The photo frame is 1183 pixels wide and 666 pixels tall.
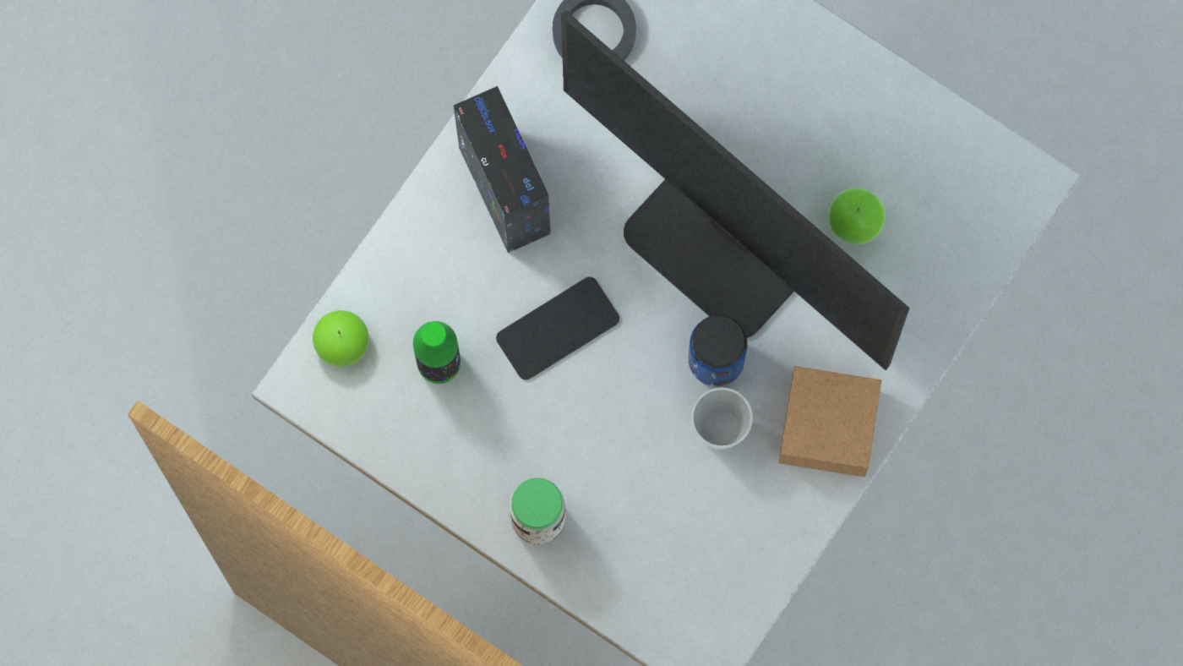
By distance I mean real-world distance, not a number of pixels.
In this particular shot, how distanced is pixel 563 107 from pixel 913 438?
1.055 metres

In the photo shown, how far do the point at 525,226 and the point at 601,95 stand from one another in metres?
0.204

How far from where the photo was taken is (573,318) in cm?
514.3

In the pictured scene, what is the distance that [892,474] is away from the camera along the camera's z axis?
600.3 centimetres

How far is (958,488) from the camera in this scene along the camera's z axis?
599.9 centimetres

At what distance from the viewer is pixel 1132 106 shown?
612.2cm

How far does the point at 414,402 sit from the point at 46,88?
1257mm

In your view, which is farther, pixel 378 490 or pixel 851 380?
pixel 378 490

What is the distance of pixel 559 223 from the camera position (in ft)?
16.986

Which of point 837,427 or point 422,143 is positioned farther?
point 422,143

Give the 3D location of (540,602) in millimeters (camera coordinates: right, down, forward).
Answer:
(-75, 397, 5964)

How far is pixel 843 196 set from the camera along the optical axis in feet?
16.816

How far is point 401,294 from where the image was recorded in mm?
5158

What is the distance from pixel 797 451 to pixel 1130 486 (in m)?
1.098

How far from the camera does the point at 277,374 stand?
5.136 m

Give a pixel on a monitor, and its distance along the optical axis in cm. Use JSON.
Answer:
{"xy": [722, 214], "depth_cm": 502.0}

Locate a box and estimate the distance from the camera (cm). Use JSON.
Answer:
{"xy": [503, 169], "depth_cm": 497.8}

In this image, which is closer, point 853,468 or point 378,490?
point 853,468

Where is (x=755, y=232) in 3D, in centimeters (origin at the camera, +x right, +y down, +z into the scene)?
(20.1, -12.3, 497.1)
